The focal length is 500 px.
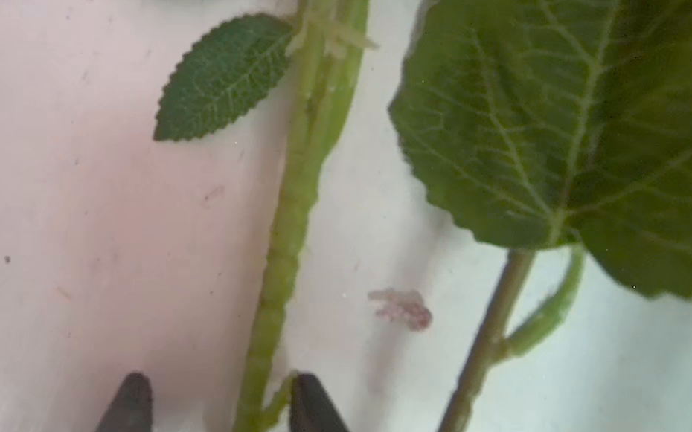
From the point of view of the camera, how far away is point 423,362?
0.407 ft

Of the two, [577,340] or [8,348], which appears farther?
[577,340]

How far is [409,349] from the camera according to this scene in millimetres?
122

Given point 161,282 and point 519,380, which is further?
point 519,380

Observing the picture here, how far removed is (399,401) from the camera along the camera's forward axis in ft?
0.403

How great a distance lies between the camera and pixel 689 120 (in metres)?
0.083

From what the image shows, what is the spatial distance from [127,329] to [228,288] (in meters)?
0.021

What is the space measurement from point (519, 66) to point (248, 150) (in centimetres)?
5.2

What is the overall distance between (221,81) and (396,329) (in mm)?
64

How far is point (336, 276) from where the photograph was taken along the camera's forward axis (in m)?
0.113

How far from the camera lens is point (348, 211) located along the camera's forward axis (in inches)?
4.40

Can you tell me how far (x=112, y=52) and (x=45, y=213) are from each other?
0.032 m

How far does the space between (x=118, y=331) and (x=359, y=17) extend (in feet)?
0.253

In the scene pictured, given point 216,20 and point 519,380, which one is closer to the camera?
point 216,20

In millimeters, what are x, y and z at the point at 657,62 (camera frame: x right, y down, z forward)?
(45, -23, 87)

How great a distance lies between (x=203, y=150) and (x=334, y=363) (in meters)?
0.051

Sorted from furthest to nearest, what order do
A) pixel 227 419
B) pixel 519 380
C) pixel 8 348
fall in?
pixel 519 380 > pixel 227 419 > pixel 8 348

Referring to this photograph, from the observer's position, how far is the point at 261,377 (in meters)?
0.107

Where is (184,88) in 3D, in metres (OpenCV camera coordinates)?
(-0.031, -0.022, 0.090)

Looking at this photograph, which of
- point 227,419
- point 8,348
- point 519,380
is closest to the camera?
point 8,348

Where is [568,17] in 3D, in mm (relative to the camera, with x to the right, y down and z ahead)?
(36, -32, 93)

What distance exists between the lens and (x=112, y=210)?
3.57 inches

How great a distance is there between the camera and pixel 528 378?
135 millimetres
